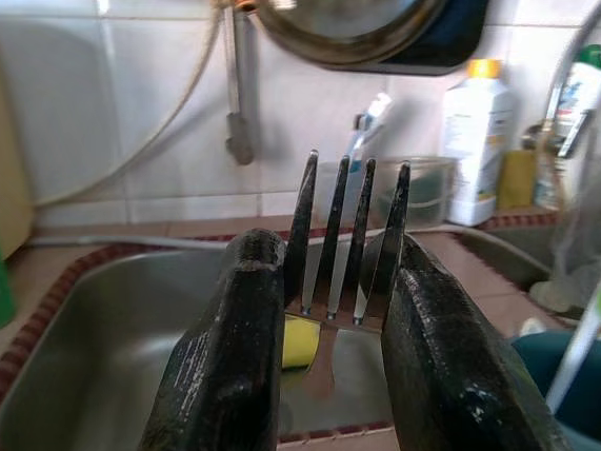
Find the distance between the spot at (49,93) and the camera. In cm, please. No need to be exact. Answer in a sentence. As far as I can tell, the spot at (49,93) is 52 cm from the camera.
the depth at the spot at (38,159)? In cm, please. No need to be exact. Answer in a sentence. In this image, the depth of the spot at (38,159) is roughly 54 cm.
The spot at (193,112) is how far from the camera? In cm, please. No need to be exact. Answer in a sentence. From the lens, the spot at (193,112) is about 56 cm away.
Depth reading at the spot at (475,313)? In cm, please. No need to be exact. Answer in a sentence. The spot at (475,313) has a depth from the camera of 7 cm.
What's the depth of the spot at (376,0) in this frame? In cm, please. No need to be exact. Answer in a sentence. Measured from the camera, the spot at (376,0) is 48 cm away.
From the camera, how far is the spot at (340,53)? In cm, please. No need to be exact. Answer in a sentence. From where the picture was taken, the spot at (340,53) is about 53 cm away.
How far into the scene is the spot at (78,104), counting from the camera? In cm, please. No need to be exact. Answer in a sentence. The depth at the spot at (78,104) is 53 cm.
